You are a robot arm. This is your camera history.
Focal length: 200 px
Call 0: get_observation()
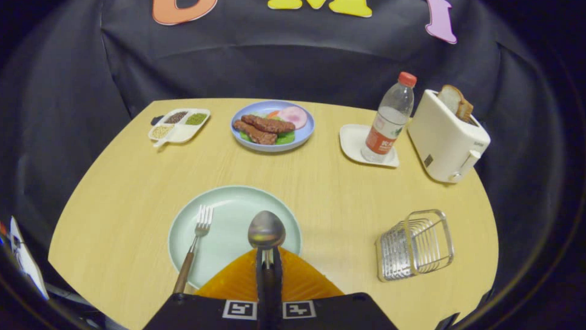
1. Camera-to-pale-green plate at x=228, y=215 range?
roughly 304 millimetres
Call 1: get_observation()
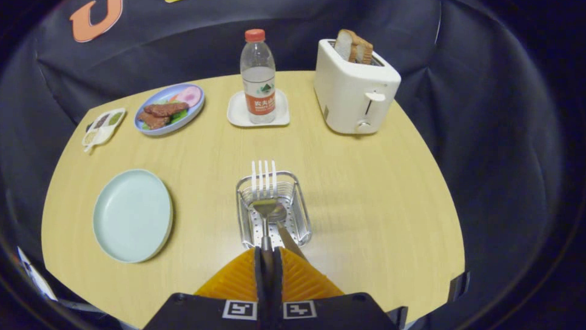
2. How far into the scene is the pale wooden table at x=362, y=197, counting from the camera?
roughly 330 millimetres
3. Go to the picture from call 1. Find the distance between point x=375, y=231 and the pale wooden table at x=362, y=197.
roughly 74 millimetres
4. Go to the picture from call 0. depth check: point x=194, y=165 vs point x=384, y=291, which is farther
point x=194, y=165
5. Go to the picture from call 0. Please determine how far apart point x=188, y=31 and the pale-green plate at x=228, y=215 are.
roughly 710 millimetres
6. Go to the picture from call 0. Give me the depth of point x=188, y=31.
roughly 451 millimetres
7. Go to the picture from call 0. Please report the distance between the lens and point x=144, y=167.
roughly 369 millimetres
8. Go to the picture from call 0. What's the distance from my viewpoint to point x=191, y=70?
roughly 588 millimetres
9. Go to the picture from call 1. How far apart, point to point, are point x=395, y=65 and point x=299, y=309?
roughly 890 millimetres
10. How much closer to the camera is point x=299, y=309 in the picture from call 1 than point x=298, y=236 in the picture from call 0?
217 millimetres
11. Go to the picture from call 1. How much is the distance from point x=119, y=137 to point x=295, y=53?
roughly 656 millimetres
